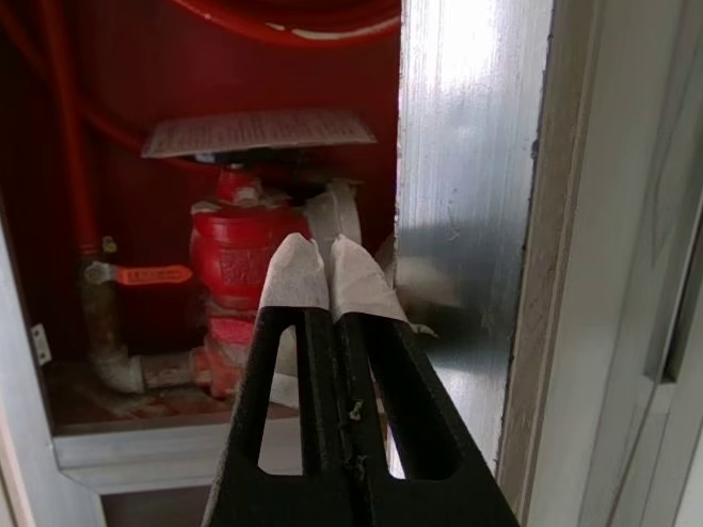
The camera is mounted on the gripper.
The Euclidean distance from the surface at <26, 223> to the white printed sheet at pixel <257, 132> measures 10.1 inches.
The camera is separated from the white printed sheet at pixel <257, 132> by 24.4 inches.
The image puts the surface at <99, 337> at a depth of 27.0 inches.
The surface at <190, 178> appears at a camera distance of 28.4 inches.
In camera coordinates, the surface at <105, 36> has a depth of 25.7 inches.
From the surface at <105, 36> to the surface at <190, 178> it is 6.4 inches.
